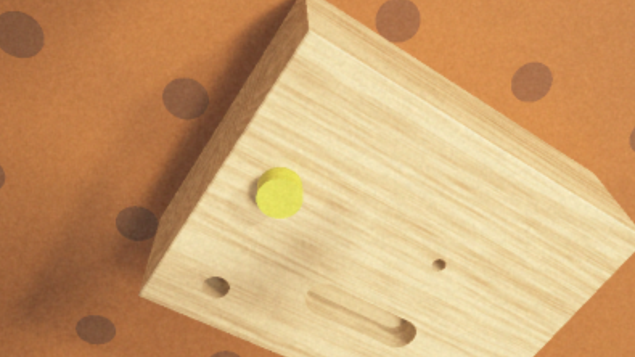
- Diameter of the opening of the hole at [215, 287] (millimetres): 9
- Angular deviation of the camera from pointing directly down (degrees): 29
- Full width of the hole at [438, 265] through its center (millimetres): 5
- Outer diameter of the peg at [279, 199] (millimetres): 13
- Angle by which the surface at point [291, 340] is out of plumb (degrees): 90
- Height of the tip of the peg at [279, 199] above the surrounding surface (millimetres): 7
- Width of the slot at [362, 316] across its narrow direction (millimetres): 12
